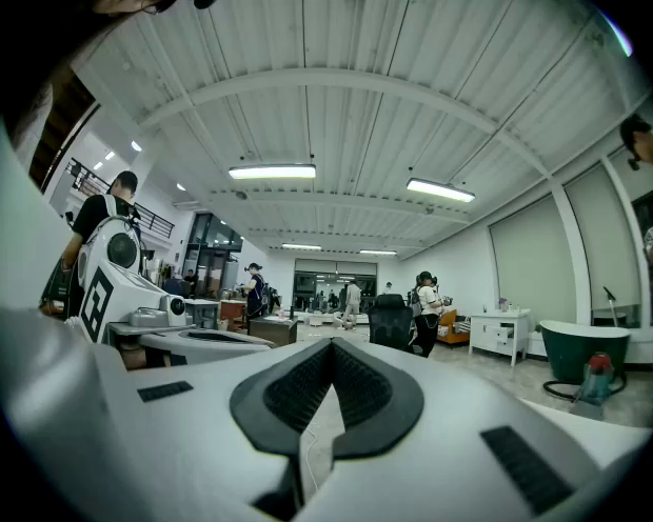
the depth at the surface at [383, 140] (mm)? 1582 mm or so.
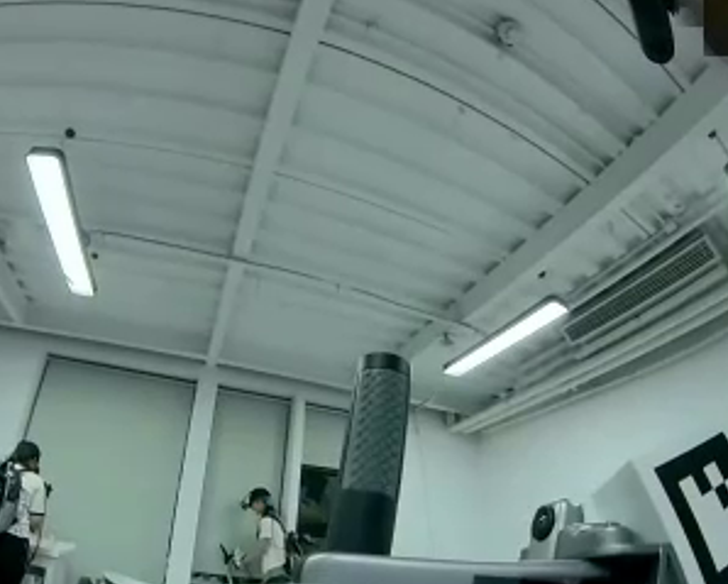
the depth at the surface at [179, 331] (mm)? 3219 mm or so.
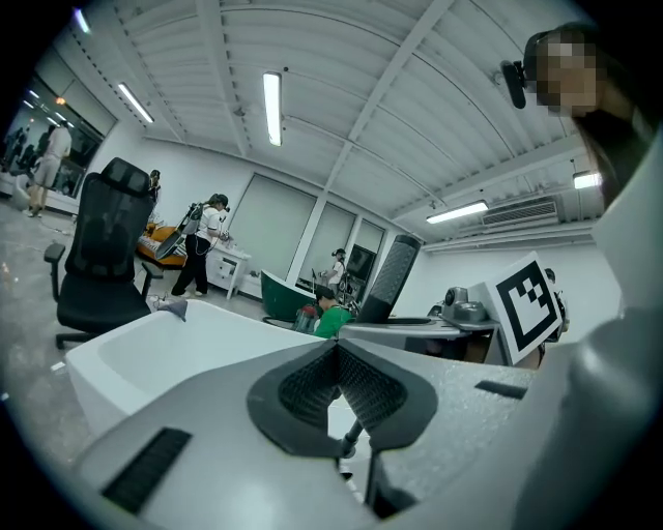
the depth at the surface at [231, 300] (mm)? 2394 mm or so.
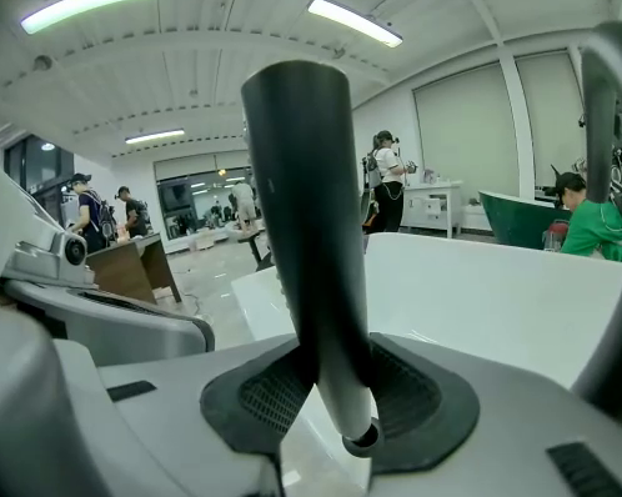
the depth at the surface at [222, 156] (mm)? 4537 mm or so.
